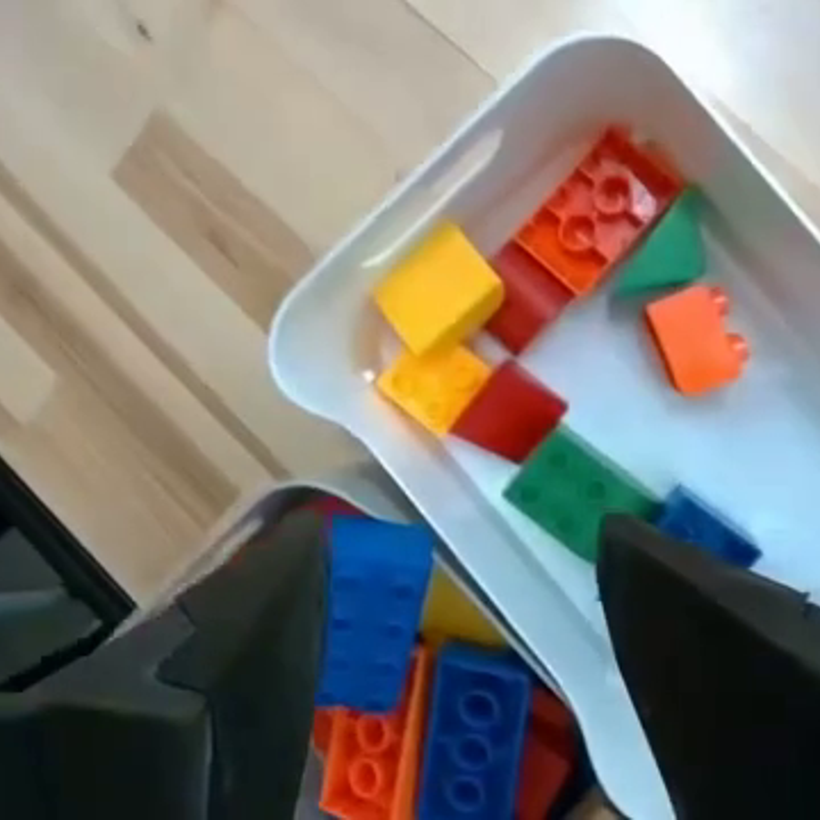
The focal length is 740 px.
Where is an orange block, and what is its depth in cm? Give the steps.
Position in the image: (702, 351)
Endpoints: (680, 292), (717, 388)
Apparent size = √((717 − 680)² + (388 − 292)²) = 103 px
Actual size ≈ 3.3 cm
Distance from the camera = focal length × actual size ÷ apparent size = 740 × 3.3 ÷ 103 = 23.7 cm
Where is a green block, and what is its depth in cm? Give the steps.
Position in the image: (566, 488)
Endpoints: (553, 533), (607, 463)
Apparent size = √((607 − 553)² + (533 − 463)²) = 88 px
Actual size ≈ 3.2 cm
Distance from the camera = focal length × actual size ÷ apparent size = 740 × 3.2 ÷ 88 = 26.9 cm
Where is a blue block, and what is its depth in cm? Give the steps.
Position in the image: (481, 679)
Endpoints: (429, 730), (519, 742)
Apparent size = √((519 − 429)² + (742 − 730)²) = 91 px
Actual size ≈ 3.2 cm
Distance from the camera = focal length × actual size ÷ apparent size = 740 × 3.2 ÷ 91 = 26.0 cm
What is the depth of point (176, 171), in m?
0.315
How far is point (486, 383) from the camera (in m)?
0.268
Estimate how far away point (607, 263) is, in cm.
24.9
